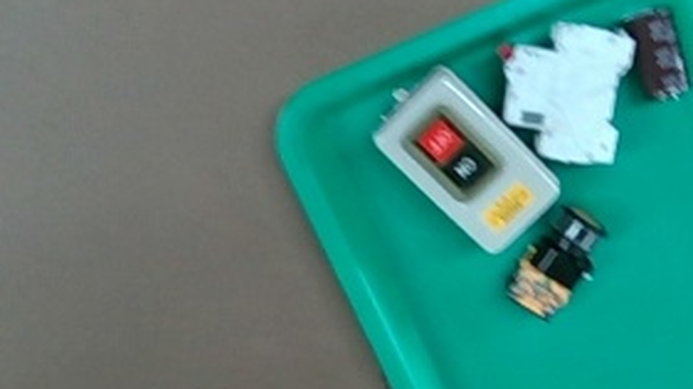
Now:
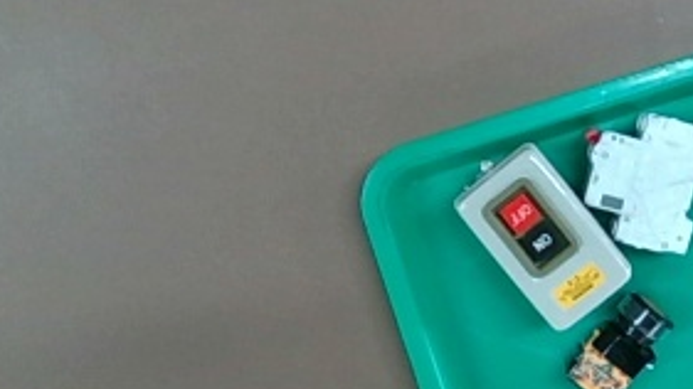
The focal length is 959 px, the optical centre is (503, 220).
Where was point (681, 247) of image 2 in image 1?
[608, 156]
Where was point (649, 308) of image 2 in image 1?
[582, 220]
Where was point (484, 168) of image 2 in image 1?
[399, 97]
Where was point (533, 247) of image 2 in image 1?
[458, 173]
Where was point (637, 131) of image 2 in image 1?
[551, 43]
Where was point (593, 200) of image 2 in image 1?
[513, 118]
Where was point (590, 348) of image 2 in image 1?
[527, 265]
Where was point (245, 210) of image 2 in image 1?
[159, 165]
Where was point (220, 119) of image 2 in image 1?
[118, 73]
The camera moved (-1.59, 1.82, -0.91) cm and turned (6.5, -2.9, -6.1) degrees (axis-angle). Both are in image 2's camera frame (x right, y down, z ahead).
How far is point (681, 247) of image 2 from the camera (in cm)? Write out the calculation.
In image 1: (608, 156)
Lens distortion: small
With the camera's turn undone = (608, 156) rotated by (-6.5, 2.9, 6.1) degrees = (658, 279)
Disparity in y = 279 - 247 = 32 px
Pixels from centre = 279 - 220 = 59 px
Depth = (focal length * move down - pixels from centre * move ahead) / disparity = (959 * 1.82 - 59 * (-0.91)) / 32 = (1745.38 - (-53.69)) / 32 = 1799.07 / 32 = 56.2 cm
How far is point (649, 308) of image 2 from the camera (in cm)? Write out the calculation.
In image 1: (582, 220)
Lens distortion: small
With the camera's turn undone = (582, 220) rotated by (-6.5, 2.9, 6.1) degrees = (626, 341)
Disparity in y = 341 - 308 = 33 px
Pixels from centre = 341 - 220 = 121 px
Depth = (focal length * move down - pixels from centre * move ahead) / disparity = (959 * 1.82 - 121 * (-0.91)) / 33 = (1745.38 - (-110.11)) / 33 = 1855.49 / 33 = 56.2 cm
